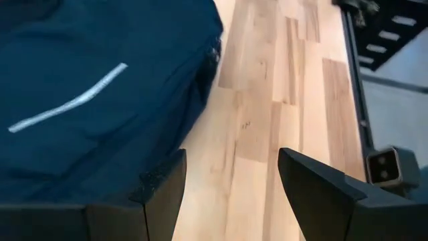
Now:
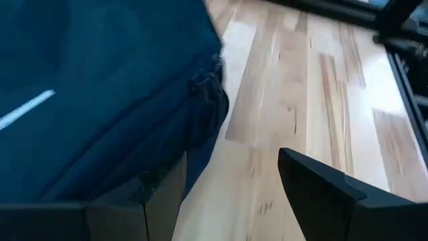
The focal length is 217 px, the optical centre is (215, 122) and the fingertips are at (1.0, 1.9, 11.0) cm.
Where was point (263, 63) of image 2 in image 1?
[241, 29]
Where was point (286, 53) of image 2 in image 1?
[259, 21]
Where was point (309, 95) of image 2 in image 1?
[277, 52]
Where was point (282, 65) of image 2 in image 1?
[256, 30]
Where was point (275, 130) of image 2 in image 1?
[251, 78]
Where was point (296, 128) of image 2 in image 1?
[266, 76]
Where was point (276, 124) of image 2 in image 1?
[252, 74]
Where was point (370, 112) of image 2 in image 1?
[320, 61]
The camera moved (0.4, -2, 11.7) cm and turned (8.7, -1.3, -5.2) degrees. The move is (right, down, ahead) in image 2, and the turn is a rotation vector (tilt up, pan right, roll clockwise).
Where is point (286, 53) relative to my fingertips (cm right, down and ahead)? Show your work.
In image 1: (259, 21)
Lens distortion: small
With the camera's turn undone = (259, 21) rotated by (-8.7, 1.3, 5.2) degrees = (269, 63)
Shift in x = 269 - 286 = -17 px
Pixels from centre = 269 - 215 = 54 px
Depth = (focal length * move right - pixels from centre * move ahead) / shift = (217 * 0.4 - 54 * 11.7) / (-17) = (86.8 - 631.8) / (-17) = -545 / (-17) = 32.1 cm
Right of the camera = (x - centre x) * depth / focal length = (286 - 215) * 32.1 / 217 = 10.5 cm
Down from the camera = (y - centre y) * depth / focal length = (53 - 122) * 32.1 / 217 = -10.2 cm
From the fingertips = (right, down, depth) - fingertips = (10.5, -10.2, 32.1) - (1.0, 1.9, 11.0) = (9.5, -12.1, 21.1) cm
Between the fingers? no
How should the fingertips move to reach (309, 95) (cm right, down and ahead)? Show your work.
In image 1: (277, 52)
Lens distortion: small, but the shift is too small to rely on once the turn is undone
Estimated depth: about 28.1 cm
Right of the camera = (x - centre x) * depth / focal length = (309 - 215) * 28.1 / 217 = 12.2 cm
Down from the camera = (y - centre y) * depth / focal length = (95 - 122) * 28.1 / 217 = -3.5 cm
From the fingertips = (right, down, depth) - fingertips = (12.2, -3.5, 28.1) - (1.0, 1.9, 11.0) = (11.2, -5.4, 17.1) cm
Between the fingers? no
